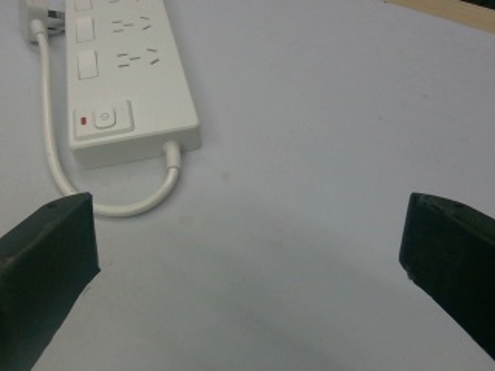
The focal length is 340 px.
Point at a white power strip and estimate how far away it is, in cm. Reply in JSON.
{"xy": [130, 104], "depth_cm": 23.2}
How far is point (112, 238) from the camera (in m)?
0.207
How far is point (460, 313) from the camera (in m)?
0.076
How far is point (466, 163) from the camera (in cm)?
24.4
